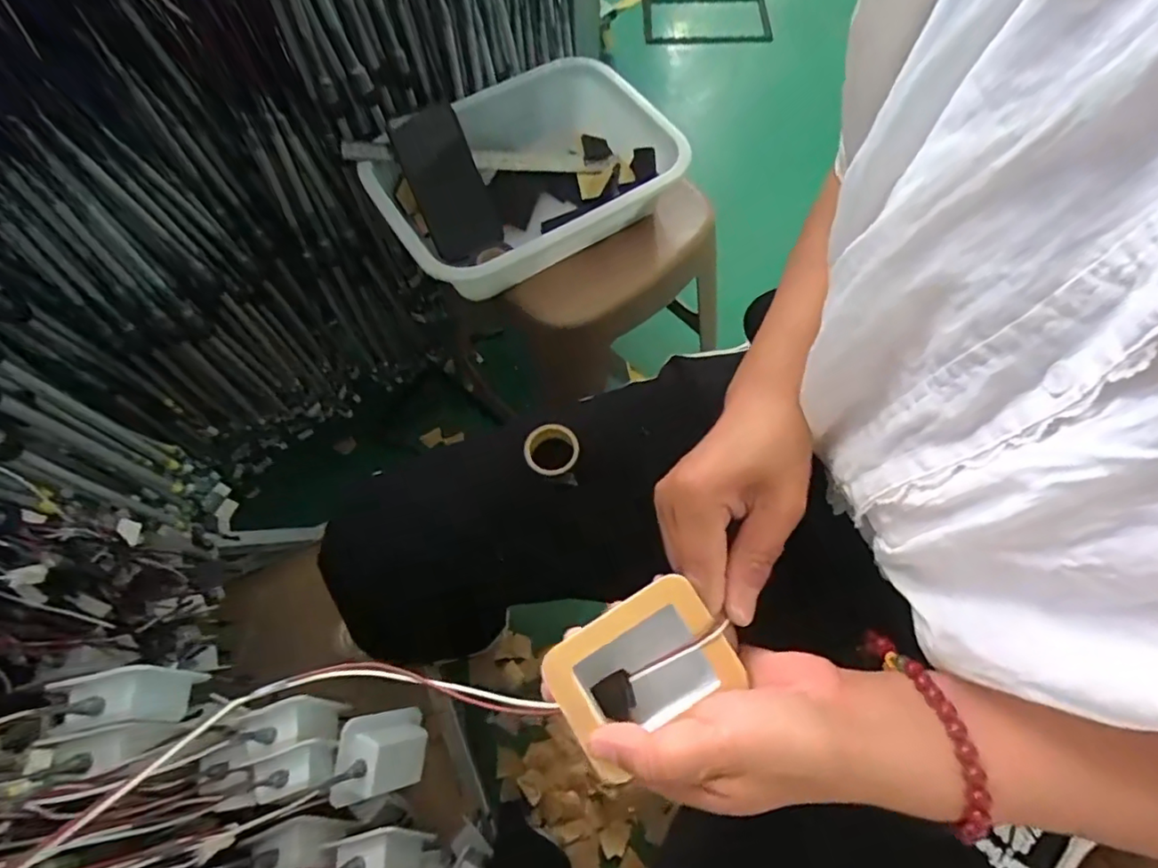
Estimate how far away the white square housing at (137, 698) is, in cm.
38.3
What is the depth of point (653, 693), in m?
0.25
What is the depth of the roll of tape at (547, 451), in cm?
40.3
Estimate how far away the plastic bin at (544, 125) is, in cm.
68.2
